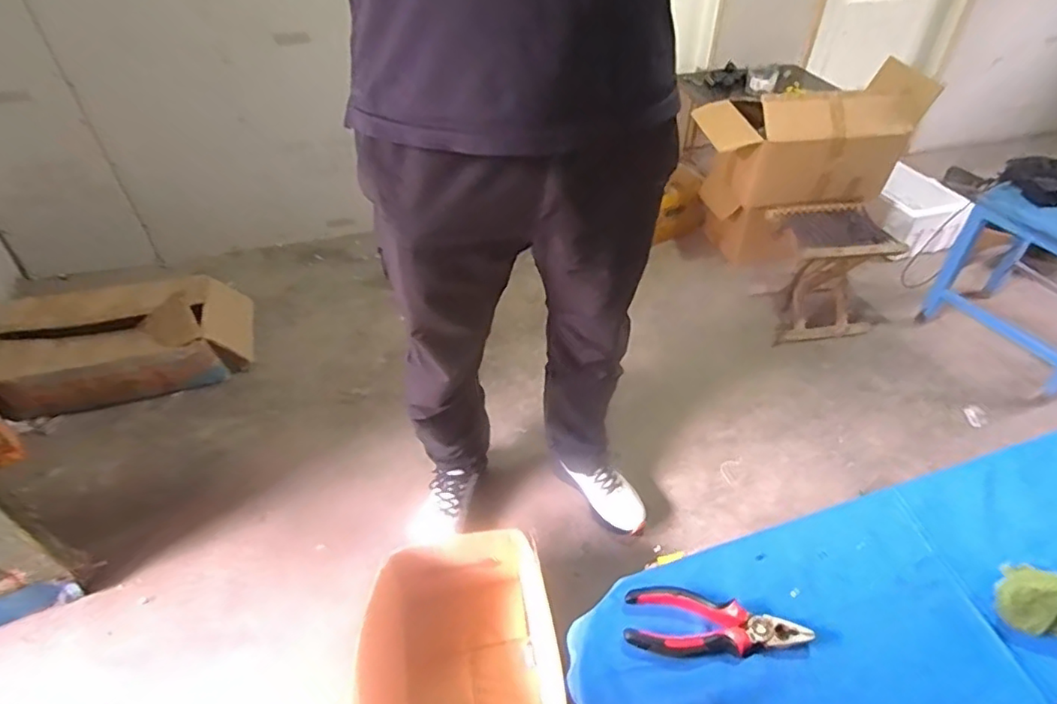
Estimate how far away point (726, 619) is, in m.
0.508
